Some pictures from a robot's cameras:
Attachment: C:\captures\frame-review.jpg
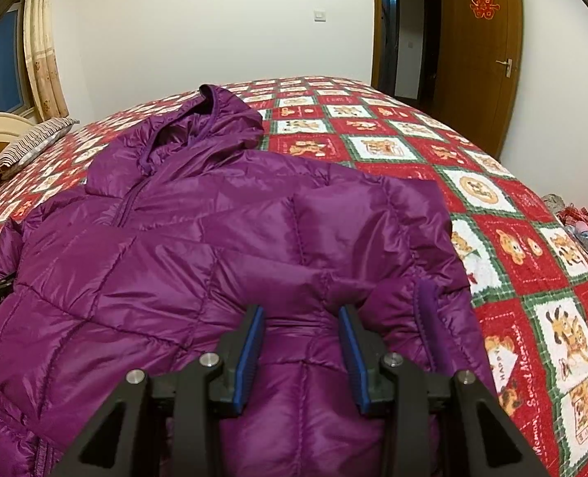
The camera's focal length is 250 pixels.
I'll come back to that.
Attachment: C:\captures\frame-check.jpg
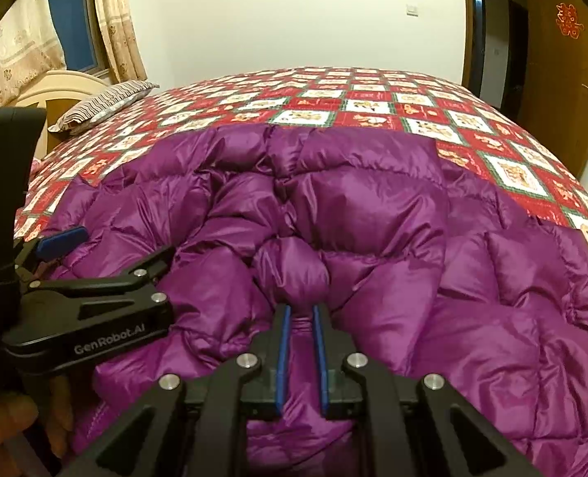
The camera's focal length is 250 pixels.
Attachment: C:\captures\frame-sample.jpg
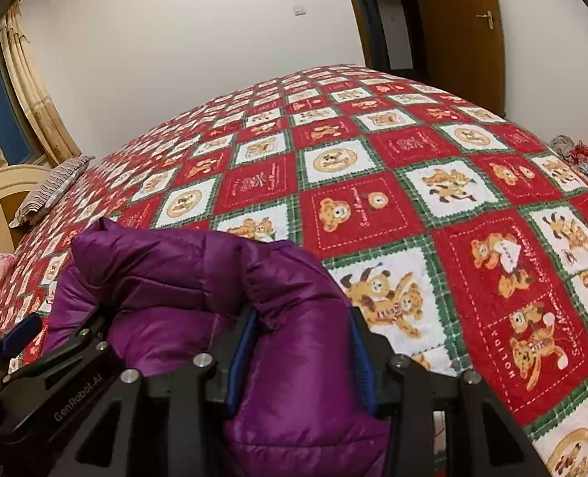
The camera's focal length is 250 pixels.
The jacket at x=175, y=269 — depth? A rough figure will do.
11 cm
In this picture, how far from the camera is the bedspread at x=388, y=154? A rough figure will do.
26 cm
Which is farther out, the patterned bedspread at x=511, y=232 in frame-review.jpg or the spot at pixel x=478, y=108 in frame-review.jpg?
the spot at pixel x=478, y=108 in frame-review.jpg
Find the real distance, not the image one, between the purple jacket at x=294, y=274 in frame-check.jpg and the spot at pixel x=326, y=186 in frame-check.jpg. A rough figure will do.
5 cm
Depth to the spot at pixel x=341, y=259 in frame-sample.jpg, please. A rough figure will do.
17 cm
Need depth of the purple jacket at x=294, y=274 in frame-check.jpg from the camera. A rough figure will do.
12 cm
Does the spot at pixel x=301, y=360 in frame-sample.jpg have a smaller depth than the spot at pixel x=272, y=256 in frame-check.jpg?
yes
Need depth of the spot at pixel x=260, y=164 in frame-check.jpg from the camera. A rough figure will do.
17 cm
